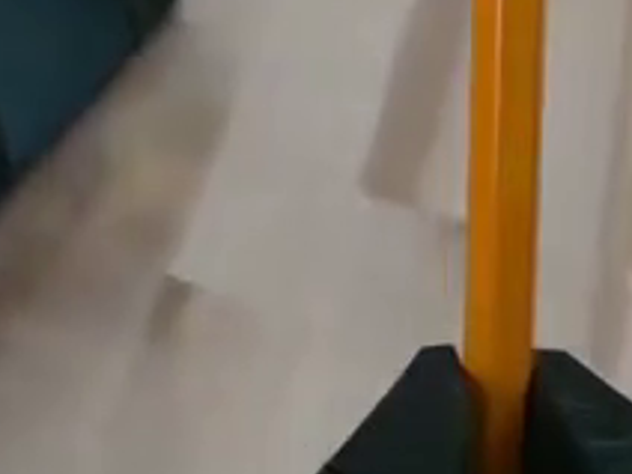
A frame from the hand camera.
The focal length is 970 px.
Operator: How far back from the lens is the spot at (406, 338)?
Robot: Depth: 27.1cm.
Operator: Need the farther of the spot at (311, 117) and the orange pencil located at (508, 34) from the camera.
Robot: It's the spot at (311, 117).
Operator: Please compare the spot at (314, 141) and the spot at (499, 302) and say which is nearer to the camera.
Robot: The spot at (499, 302) sits closer.
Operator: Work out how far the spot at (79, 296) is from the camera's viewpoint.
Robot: Maybe 26.9cm.
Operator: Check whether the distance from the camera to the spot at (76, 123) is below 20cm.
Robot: nope
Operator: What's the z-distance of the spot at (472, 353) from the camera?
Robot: Its depth is about 9.6cm.
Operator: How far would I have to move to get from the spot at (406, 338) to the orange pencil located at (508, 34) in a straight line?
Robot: The distance is about 18.7cm.
